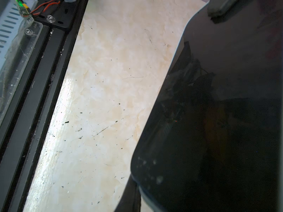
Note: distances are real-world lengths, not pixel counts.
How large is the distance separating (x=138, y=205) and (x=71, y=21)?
355 mm

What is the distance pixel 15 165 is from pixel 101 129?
133 mm

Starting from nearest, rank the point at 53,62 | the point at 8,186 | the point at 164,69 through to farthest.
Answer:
1. the point at 8,186
2. the point at 53,62
3. the point at 164,69

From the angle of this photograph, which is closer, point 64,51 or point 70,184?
point 70,184

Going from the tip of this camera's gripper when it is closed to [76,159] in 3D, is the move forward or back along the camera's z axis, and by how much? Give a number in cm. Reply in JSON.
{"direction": "forward", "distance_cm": 12.8}

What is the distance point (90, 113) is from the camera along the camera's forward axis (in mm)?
249

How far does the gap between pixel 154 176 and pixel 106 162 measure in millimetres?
195

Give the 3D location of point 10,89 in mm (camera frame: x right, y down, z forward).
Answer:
(-228, -26, 217)

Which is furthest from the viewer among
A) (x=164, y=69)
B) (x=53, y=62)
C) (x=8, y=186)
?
(x=164, y=69)

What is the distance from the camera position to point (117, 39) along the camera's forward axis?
0.31 meters

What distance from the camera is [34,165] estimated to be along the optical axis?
20.8 cm

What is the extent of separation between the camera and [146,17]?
36.0 cm

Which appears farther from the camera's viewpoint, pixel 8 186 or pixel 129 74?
pixel 129 74

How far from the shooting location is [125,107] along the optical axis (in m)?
0.27

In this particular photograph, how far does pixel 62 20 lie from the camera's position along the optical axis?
0.881 ft

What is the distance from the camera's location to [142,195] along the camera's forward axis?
0.07 metres

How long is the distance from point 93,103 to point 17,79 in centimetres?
13.4

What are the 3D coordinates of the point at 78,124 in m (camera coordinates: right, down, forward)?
(-0.121, 0.033, 0.238)

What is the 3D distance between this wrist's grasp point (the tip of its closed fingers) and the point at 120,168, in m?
0.17

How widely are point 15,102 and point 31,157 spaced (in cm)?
9.2

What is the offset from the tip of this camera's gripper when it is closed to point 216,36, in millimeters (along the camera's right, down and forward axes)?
(48, -91, -19)

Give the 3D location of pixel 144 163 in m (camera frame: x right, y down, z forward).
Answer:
(0.002, 0.033, 0.074)

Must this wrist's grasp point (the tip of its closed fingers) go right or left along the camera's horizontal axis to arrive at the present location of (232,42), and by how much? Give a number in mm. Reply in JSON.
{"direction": "right", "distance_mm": 51}

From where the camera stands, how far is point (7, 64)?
224 millimetres

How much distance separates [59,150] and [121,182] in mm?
125

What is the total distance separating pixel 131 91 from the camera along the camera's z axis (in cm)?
28.6

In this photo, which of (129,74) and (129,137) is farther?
(129,74)
